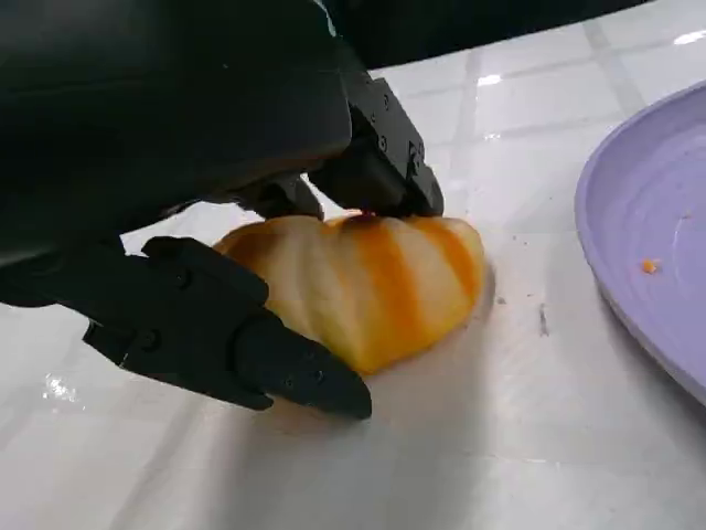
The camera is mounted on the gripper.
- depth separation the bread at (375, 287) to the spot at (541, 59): 7 in
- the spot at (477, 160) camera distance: 9 in
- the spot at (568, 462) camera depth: 4 in
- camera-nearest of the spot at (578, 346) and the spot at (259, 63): The spot at (259, 63)
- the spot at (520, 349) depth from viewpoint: 5 in
